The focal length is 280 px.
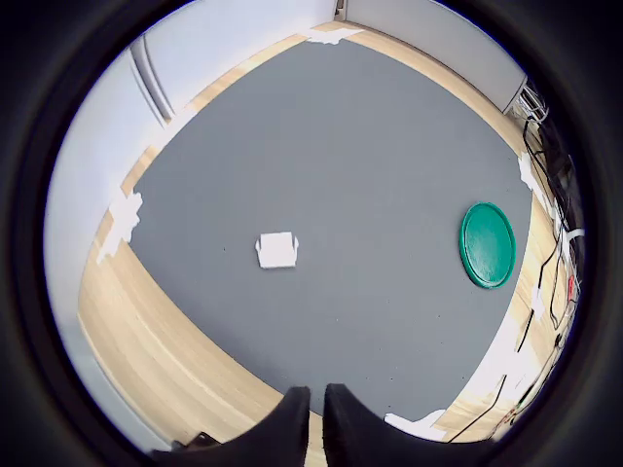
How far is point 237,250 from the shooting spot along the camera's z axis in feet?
0.684

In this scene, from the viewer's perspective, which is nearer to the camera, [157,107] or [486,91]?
[157,107]

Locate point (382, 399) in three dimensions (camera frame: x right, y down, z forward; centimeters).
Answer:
(5.6, 13.1, 18.1)

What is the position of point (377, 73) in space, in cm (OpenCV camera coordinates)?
(7.7, -20.7, 26.2)

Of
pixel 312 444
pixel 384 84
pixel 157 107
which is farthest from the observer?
pixel 384 84

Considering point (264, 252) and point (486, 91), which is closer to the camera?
point (264, 252)

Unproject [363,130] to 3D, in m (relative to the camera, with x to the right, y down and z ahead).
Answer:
(0.046, -0.104, 0.237)

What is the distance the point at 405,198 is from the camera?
221 millimetres

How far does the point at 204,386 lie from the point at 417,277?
0.201m

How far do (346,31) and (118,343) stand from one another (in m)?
0.543

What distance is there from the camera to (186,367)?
183 mm

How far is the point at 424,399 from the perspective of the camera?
0.179 m

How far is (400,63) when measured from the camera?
0.896ft

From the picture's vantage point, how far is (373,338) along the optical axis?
194 millimetres

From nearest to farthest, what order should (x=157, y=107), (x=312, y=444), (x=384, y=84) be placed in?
(x=312, y=444) < (x=157, y=107) < (x=384, y=84)

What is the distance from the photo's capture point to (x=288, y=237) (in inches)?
7.85

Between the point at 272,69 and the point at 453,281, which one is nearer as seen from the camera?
the point at 453,281

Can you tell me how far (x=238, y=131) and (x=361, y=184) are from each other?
0.416ft

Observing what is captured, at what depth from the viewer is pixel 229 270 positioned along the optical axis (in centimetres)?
20.5

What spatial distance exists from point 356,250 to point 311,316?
0.061 metres

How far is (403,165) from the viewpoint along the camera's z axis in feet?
0.750

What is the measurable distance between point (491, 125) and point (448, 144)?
0.127 m

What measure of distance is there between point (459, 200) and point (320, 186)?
133 millimetres
